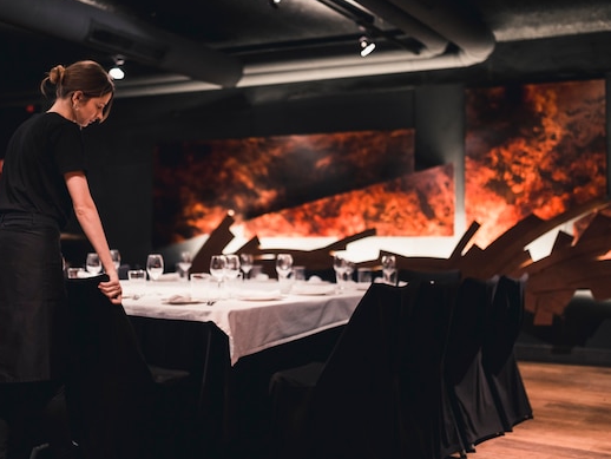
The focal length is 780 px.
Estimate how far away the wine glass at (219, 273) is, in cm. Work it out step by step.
Endpoints: (219, 254), (217, 287)
Physical size ~ 15.3 cm
Size in pixels = sqrt((219 - 217)**2 + (287 - 254)**2) = 33 px
Distance = focal length * physical size / size in pixels = 780 * 15.3 / 33 = 361.6 cm
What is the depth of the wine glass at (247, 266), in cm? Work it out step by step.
Endpoints: (246, 253), (246, 280)
Physical size ~ 15.8 cm
Size in pixels = 280 - 253 = 27 px
Distance = focal length * physical size / size in pixels = 780 * 15.8 / 27 = 456.4 cm
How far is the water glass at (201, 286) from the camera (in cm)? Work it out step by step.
Endpoints: (201, 273), (200, 299)
Physical size ~ 13.3 cm
Size in pixels = sqrt((201 - 200)**2 + (299 - 273)**2) = 26 px
Distance = focal length * physical size / size in pixels = 780 * 13.3 / 26 = 399.0 cm
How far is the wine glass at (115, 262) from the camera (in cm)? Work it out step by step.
Endpoints: (113, 249), (119, 272)
Physical size ~ 13.3 cm
Size in pixels = sqrt((119 - 113)**2 + (272 - 249)**2) = 24 px
Distance = focal length * physical size / size in pixels = 780 * 13.3 / 24 = 432.2 cm
